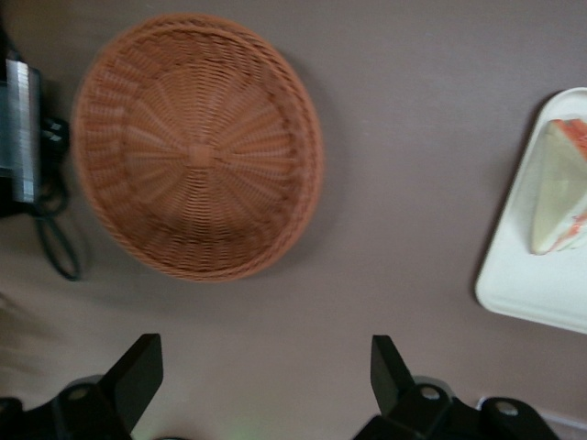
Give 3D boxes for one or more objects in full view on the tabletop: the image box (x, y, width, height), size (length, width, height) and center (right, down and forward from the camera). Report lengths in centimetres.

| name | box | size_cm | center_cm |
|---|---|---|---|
| brown wicker basket | [72, 14, 251, 267] | [28.4, 28.0, 5.9] | [-10.8, -7.4, 42.3] |

